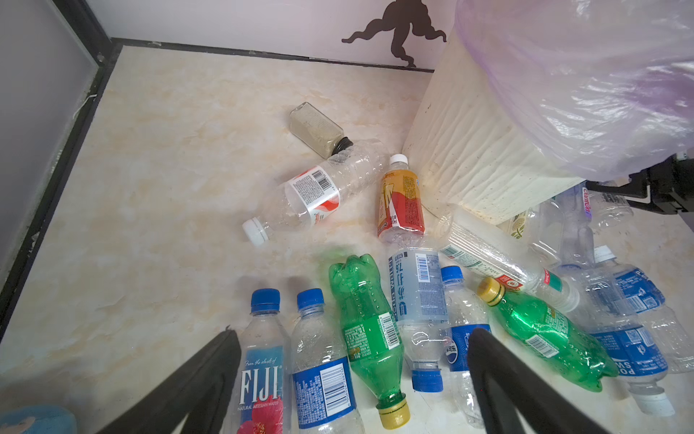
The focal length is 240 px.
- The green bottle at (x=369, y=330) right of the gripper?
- yes
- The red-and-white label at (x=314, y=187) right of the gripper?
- no
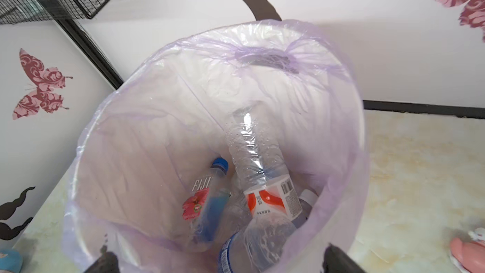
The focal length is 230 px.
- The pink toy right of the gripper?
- yes
